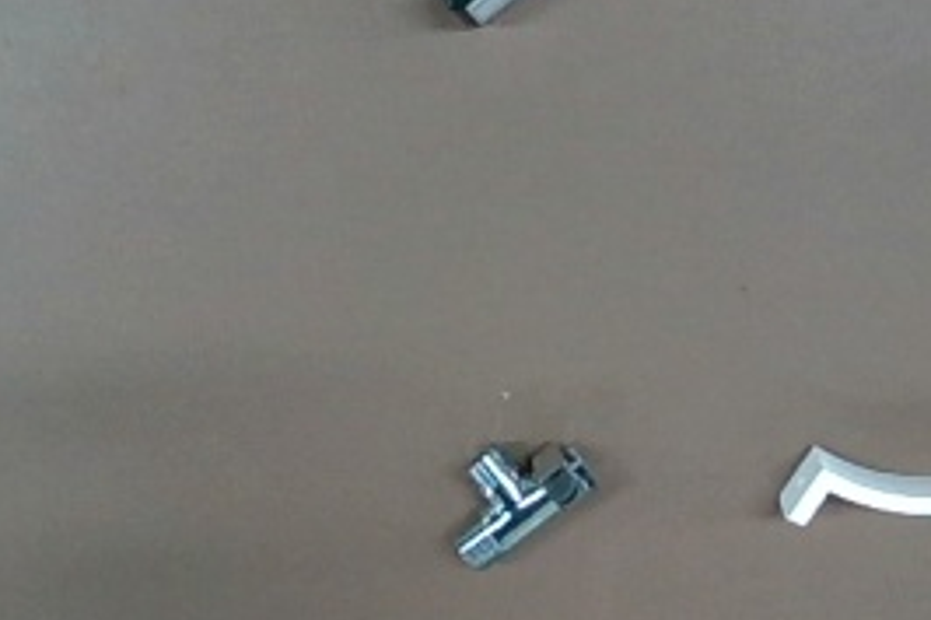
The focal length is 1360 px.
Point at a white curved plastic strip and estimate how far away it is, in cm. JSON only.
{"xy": [904, 492], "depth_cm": 50.8}
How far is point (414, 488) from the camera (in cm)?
53.8
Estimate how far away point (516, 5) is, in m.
0.511
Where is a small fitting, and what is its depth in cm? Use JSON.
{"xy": [516, 499], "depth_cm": 51.4}
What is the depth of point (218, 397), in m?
0.540
